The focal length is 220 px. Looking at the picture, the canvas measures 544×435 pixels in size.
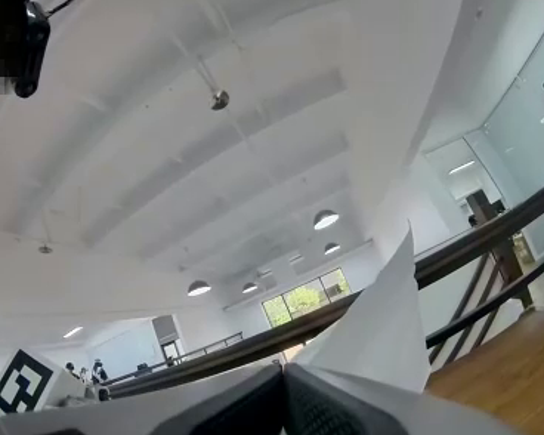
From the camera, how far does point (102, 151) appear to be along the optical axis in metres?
2.582

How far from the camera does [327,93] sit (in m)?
3.259

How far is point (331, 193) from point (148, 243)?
454.3 cm

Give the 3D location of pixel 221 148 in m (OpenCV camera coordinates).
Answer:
(-0.790, -1.080, 3.464)

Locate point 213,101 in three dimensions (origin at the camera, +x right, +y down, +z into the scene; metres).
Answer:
(-0.518, -1.044, 1.920)

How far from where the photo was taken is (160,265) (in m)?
5.460

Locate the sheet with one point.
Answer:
(386, 304)

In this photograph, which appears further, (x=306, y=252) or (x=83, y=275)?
(x=306, y=252)

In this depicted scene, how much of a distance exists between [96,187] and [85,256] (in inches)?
75.47

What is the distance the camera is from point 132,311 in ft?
14.258

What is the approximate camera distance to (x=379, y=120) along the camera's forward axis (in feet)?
9.363

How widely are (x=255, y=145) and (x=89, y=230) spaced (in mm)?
3413

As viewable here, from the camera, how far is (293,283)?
20.091 ft

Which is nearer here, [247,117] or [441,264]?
[441,264]

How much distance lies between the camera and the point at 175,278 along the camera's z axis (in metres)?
5.760

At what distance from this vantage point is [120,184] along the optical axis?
319.0cm

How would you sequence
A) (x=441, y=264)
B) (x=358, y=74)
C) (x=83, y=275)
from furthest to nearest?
(x=83, y=275)
(x=358, y=74)
(x=441, y=264)

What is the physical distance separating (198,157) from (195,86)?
1.203 metres
